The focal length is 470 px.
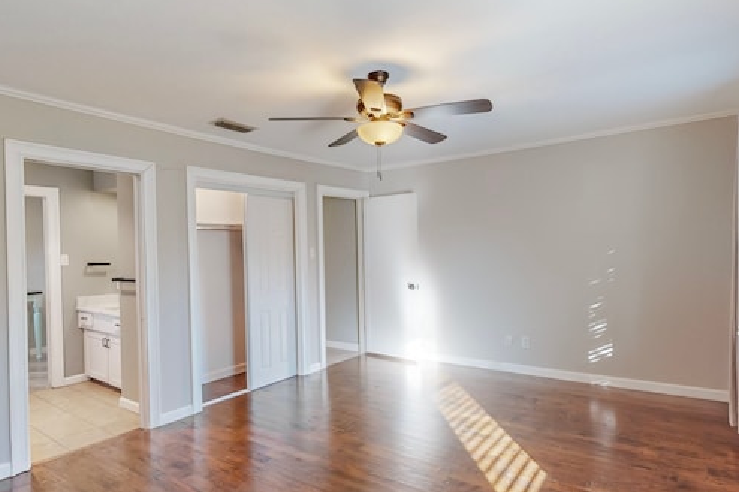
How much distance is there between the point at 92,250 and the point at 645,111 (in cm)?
556

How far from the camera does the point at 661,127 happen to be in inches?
167

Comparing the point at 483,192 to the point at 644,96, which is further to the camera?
the point at 483,192

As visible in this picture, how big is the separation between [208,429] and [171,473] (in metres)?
0.71

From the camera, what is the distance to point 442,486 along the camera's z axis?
268cm

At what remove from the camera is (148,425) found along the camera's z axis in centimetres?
355

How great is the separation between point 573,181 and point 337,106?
8.44ft

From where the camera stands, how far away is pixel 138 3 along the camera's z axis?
196cm

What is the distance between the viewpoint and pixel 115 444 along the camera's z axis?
10.7ft

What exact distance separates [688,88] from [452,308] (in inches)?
118

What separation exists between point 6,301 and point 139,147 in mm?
1429

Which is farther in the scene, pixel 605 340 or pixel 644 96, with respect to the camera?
pixel 605 340

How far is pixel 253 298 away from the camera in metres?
4.63

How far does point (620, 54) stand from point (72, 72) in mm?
3115

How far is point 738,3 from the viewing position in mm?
2219

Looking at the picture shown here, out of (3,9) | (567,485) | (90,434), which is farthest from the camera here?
(90,434)

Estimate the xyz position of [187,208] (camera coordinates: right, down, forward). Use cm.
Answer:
(-153, -31, 387)

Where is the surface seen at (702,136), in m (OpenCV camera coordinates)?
(2.76, -0.91, 4.08)

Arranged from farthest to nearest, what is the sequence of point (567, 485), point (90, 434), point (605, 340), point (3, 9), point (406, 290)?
point (406, 290) → point (605, 340) → point (90, 434) → point (567, 485) → point (3, 9)

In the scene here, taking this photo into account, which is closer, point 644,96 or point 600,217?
point 644,96

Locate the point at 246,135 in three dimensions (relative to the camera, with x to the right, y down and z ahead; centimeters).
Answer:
(-109, -98, 410)

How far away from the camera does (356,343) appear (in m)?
6.10

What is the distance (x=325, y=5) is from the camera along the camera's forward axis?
6.73 ft
